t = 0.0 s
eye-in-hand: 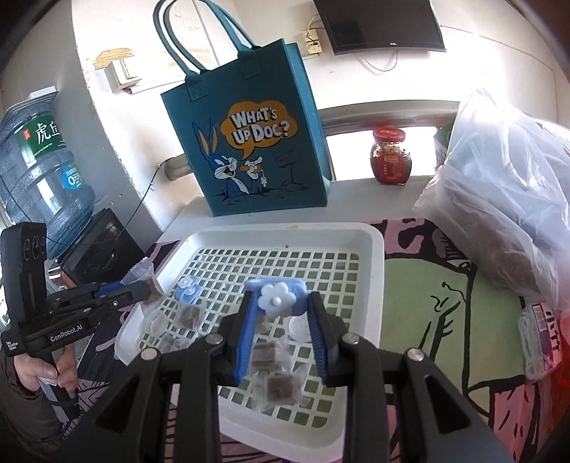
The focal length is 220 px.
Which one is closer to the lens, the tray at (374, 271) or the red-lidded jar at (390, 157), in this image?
tray
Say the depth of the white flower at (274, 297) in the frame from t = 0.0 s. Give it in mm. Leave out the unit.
120
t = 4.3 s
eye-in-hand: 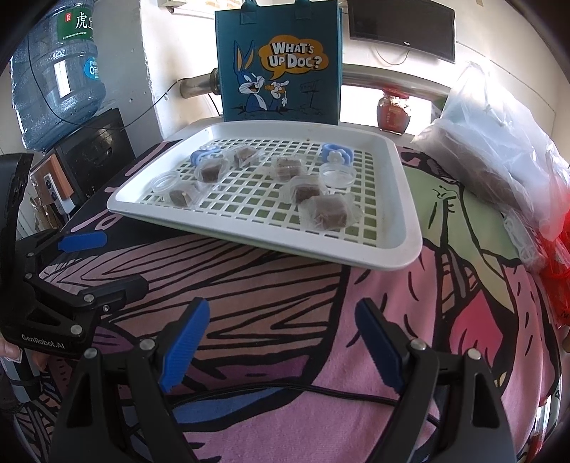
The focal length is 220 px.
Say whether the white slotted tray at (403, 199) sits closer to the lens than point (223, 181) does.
yes
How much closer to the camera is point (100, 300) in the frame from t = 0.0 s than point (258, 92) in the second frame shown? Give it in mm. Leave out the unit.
261
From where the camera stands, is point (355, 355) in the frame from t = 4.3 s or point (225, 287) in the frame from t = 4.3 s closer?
point (355, 355) in the frame from t = 4.3 s
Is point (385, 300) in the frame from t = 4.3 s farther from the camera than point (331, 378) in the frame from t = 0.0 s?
yes
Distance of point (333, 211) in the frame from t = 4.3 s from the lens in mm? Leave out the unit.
162
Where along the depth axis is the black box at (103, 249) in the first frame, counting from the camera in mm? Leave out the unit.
410
